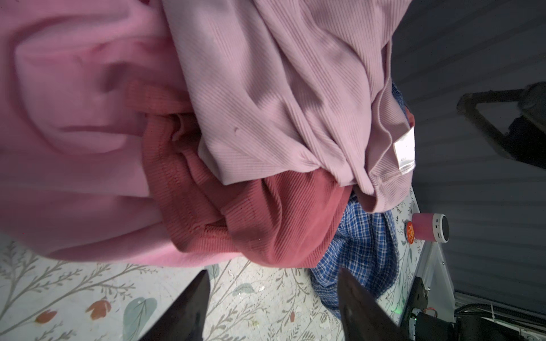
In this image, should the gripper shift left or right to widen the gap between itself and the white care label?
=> left
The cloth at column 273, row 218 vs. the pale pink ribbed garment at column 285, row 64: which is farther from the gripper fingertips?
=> pale pink ribbed garment
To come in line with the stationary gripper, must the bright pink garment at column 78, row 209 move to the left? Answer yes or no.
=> no
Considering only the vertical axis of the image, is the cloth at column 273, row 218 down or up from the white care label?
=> down
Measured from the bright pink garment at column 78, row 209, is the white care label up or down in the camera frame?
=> up
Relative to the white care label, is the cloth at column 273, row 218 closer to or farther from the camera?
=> closer
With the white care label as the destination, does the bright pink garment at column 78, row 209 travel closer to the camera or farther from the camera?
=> farther
